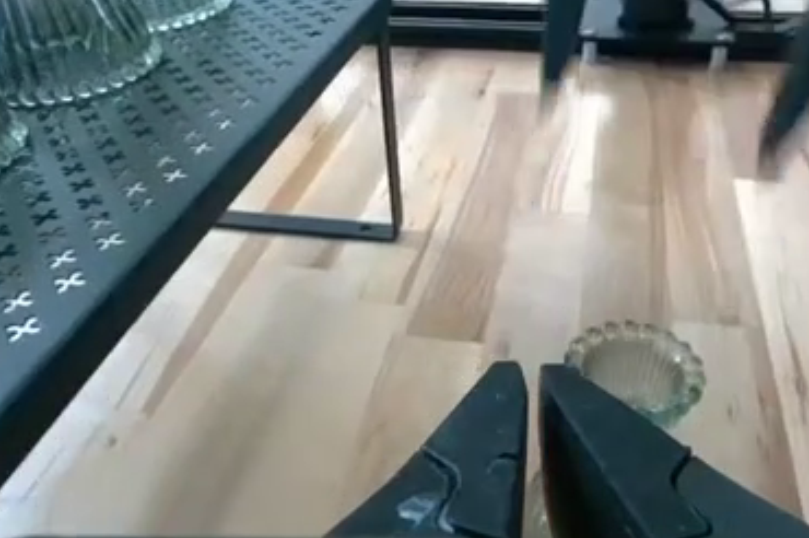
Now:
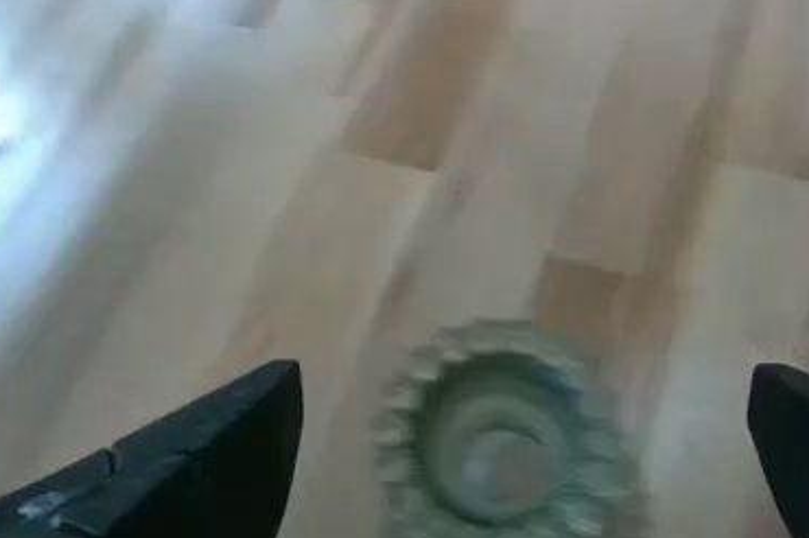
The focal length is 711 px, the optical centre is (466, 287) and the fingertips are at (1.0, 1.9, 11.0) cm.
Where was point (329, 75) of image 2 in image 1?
[389, 293]
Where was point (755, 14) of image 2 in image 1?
[667, 242]
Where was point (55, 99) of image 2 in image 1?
[176, 321]
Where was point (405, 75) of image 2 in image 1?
[445, 289]
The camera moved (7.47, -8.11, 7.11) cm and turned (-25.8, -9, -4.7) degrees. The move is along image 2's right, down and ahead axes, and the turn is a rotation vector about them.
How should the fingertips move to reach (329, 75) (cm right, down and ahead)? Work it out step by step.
Same point in image 1: (389, 293)
Lens distortion: small
Corrected for the turn = (389, 293) rotated by (25.8, 9, 4.7) degrees = (515, -51)
Shift in x = 515 − 329 = 186 px
Pixels from centre = 515 − 466 = 49 px
Depth = (focal length × move right − pixels from centre × move ahead) / shift = (711 × 7.47 − 49 × 7.11) / 186 = (5311.17 − 348.39) / 186 = 4962.78 / 186 = 26.7 cm
Right of the camera = (x − centre x) × depth / focal length = (329 − 466) × 26.7 / 711 = -5.1 cm
Down from the camera = (y − centre y) × depth / focal length = (75 − 287) × 26.7 / 711 = -8.0 cm
From the fingertips = (right, down, depth) − fingertips = (-5.1, -8.0, 26.7) − (1.0, 1.9, 11.0) = (-6.1, -9.9, 15.7) cm
Between the fingers? no
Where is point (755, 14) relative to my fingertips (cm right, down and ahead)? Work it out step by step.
Same point in image 1: (667, 242)
Lens distortion: small
Corrected for the turn = (667, 242) rotated by (25.8, 9, 4.7) degrees = (855, -103)
Shift in y = -103 − 14 = -117 px
Pixels from centre = -103 − 287 = -390 px
Depth = (focal length × move down − pixels from centre × move ahead) / shift = (711 × (-8.11) − (-390) × 7.11) / (-117) = (-5766.21 − (-2772.9)) / (-117) = -2993.31 / (-117) = 25.6 cm
Right of the camera = (x − centre x) × depth / focal length = (755 − 466) × 25.6 / 711 = 10.4 cm
Down from the camera = (y − centre y) × depth / focal length = (14 − 287) × 25.6 / 711 = -9.8 cm
From the fingertips = (right, down, depth) − fingertips = (10.4, -9.8, 25.6) − (1.0, 1.9, 11.0) = (9.4, -11.7, 14.6) cm
Between the fingers? no
